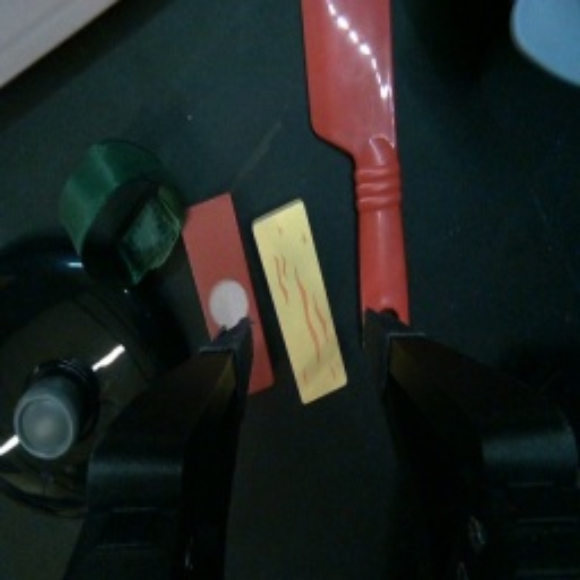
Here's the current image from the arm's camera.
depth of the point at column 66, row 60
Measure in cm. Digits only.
17.5
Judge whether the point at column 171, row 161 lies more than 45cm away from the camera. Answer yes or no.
No.
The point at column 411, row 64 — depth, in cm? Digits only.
19.7
